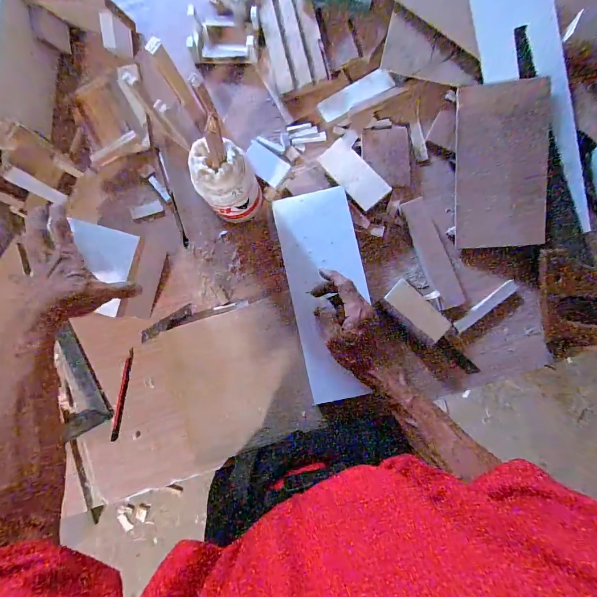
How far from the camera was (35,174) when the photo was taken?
0.517 m

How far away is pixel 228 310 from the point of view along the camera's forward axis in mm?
531

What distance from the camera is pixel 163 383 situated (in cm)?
53.3

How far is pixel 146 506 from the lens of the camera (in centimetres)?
124.6

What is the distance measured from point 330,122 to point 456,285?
31.7 centimetres

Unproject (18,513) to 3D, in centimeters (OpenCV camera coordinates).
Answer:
(-21.6, 16.6, 26.7)

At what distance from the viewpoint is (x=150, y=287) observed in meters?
0.547

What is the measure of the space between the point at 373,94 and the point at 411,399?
45.6 cm

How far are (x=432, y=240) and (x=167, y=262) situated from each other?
1.354 feet

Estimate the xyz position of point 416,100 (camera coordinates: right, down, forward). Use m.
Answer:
(0.186, -0.311, 0.543)

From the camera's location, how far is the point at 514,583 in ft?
0.818

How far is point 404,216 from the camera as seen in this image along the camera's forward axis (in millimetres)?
529

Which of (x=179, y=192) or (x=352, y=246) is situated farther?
(x=179, y=192)

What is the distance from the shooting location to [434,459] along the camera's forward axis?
376 millimetres

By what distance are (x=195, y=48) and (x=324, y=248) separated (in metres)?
0.379

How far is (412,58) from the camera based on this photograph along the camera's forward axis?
0.534 metres

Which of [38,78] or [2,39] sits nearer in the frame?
[2,39]

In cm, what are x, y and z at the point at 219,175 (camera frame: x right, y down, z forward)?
(-9.5, -14.8, 41.8)

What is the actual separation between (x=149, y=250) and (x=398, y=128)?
440 millimetres

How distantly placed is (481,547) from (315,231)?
396mm
